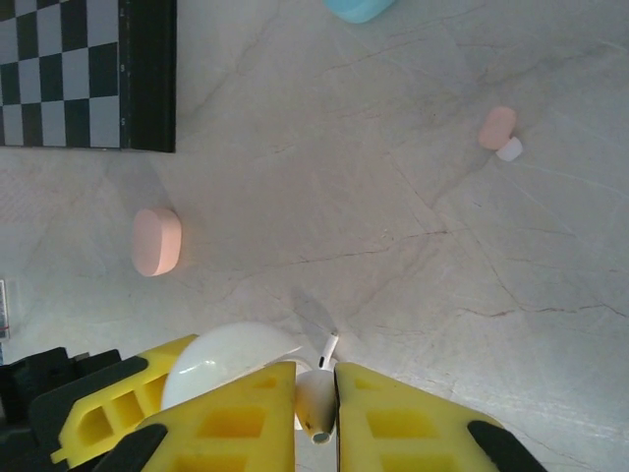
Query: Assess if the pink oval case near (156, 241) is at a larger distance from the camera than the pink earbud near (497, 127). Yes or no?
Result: Yes
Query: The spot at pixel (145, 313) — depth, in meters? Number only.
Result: 0.376
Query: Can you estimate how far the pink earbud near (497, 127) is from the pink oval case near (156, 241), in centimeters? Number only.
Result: 26.0
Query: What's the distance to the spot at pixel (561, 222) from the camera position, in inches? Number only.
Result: 7.6
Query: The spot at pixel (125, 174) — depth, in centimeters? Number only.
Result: 37.0
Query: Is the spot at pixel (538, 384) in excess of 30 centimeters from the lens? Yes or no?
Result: No
